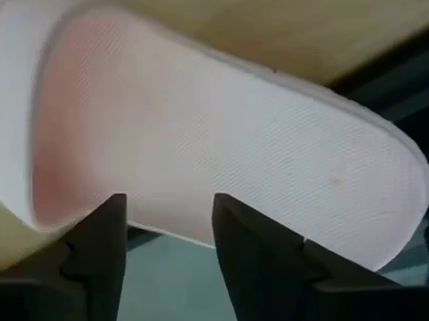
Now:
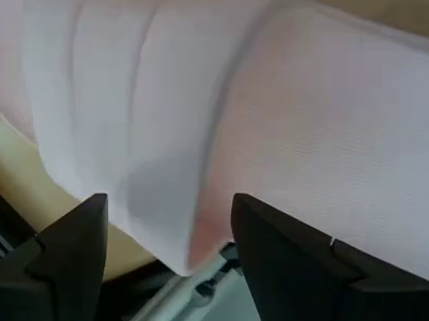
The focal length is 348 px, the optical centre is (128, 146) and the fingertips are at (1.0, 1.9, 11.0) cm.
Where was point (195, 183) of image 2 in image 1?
[22, 143]
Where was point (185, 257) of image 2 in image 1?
[30, 209]
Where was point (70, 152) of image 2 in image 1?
out of view
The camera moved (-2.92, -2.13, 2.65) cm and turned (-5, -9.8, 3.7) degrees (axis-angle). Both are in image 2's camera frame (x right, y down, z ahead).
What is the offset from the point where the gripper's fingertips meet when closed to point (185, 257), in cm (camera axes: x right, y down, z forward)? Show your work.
Same point in image 1: (30, 209)
Lens distortion: small
With the camera's turn undone = (30, 209) rotated by (5, 9.8, -3.7) degrees = (96, 181)
Shift in x = 96 - 185 = -89 px
Pixels from centre = 96 - 128 = -32 px
Depth = (focal length * move right - pixels from centre * move ahead) / shift = (348 * (-2.92) - (-32) * 2.65) / (-89) = (-1016.16 - (-84.8)) / (-89) = -931.36 / (-89) = 10.5 cm
Right of the camera = (x - centre x) * depth / focal length = (185 - 128) * 10.5 / 348 = 1.7 cm
Down from the camera = (y - centre y) * depth / focal length = (257 - 146) * 10.5 / 348 = 3.3 cm
From the fingertips = (right, down, depth) - fingertips = (1.7, 3.3, 10.5) - (1.0, 1.9, 11.0) = (0.7, 1.4, -0.5) cm
Between the fingers? maybe
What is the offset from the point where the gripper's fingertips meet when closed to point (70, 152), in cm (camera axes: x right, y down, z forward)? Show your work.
Same point in image 1: out of view, so can't triangulate
Depth by eye ~ 12.0 cm
Right of the camera = (x - centre x) * depth / focal length = (70 - 128) * 12.0 / 348 = -2.0 cm
Down from the camera = (y - centre y) * depth / focal length = (152 - 146) * 12.0 / 348 = 0.2 cm
From the fingertips = (right, down, depth) - fingertips = (-2.0, 0.2, 12.0) - (1.0, 1.9, 11.0) = (-3.0, -1.7, 1.0) cm
Between the fingers? no
